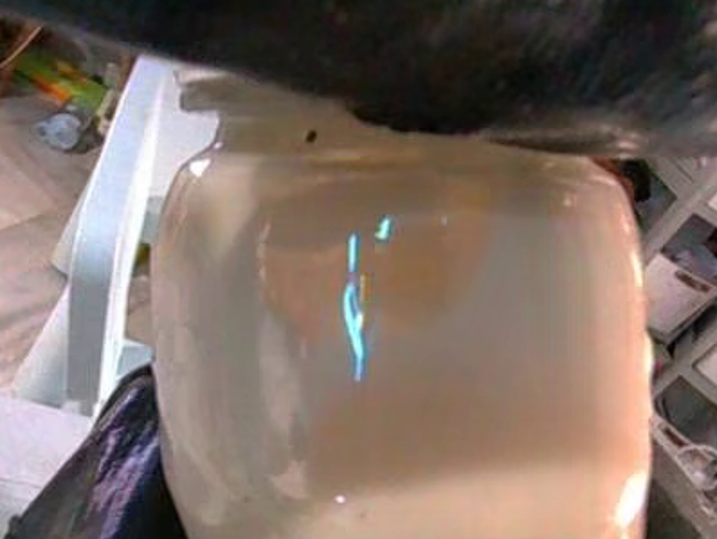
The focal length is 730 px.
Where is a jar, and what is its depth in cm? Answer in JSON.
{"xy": [402, 348], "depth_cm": 5.5}
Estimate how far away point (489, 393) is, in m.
0.055
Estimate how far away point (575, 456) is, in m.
0.056
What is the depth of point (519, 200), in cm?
5.7
